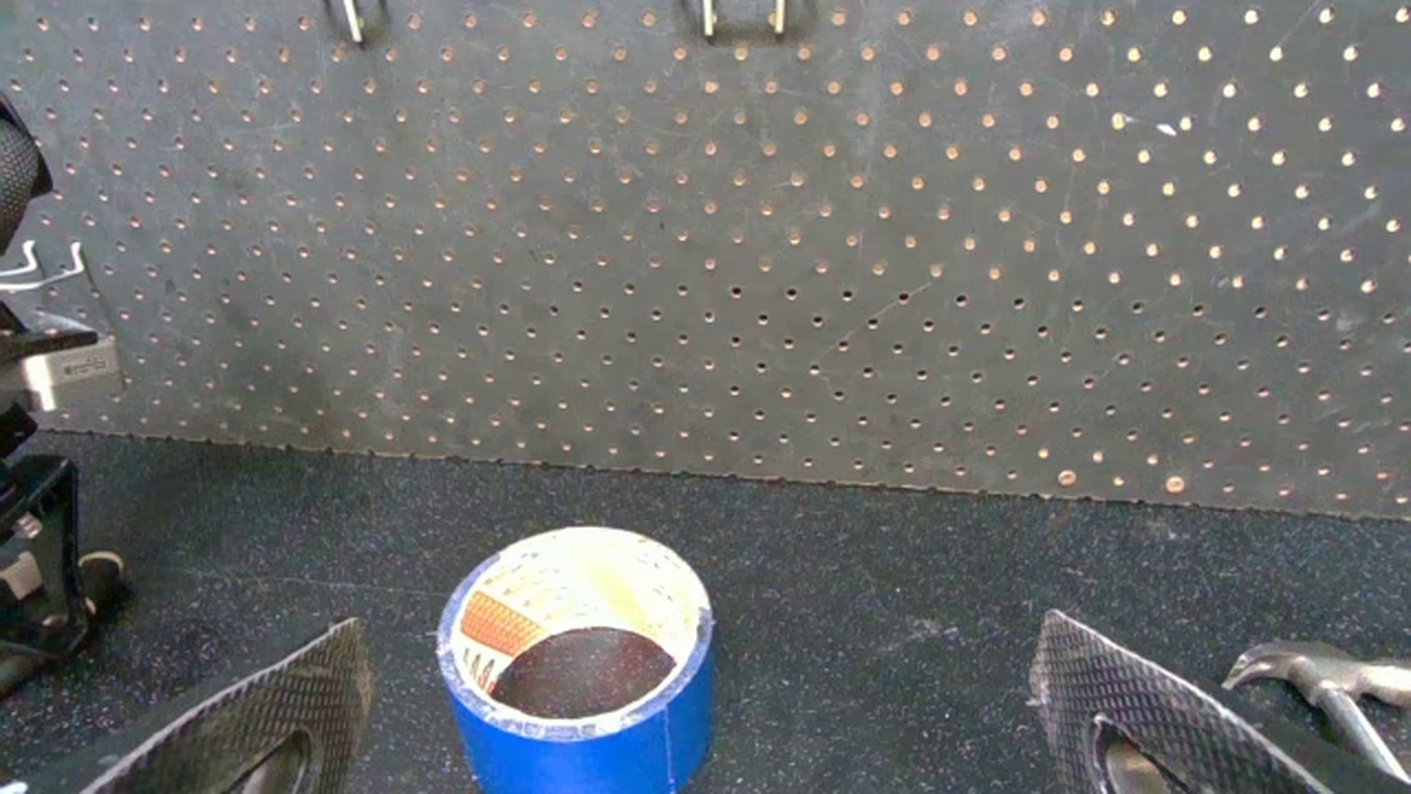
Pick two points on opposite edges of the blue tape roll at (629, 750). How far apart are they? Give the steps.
Physical span ≈ 8.5 cm
Opposite edges: (439, 660), (711, 660)
Span in the image = 711 − 439 = 272 px
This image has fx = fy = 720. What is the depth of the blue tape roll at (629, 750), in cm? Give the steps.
Depth = focal length × physical span / span in the image = 720 × 8.5 / 272 = 22.5 cm
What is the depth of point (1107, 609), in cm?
29.9
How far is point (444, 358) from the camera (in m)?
0.375
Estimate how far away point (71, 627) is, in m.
0.286
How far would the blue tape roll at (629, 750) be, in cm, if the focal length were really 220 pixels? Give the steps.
Depth = focal length × physical span / span in the image = 220 × 8.5 / 272 = 6.9 cm
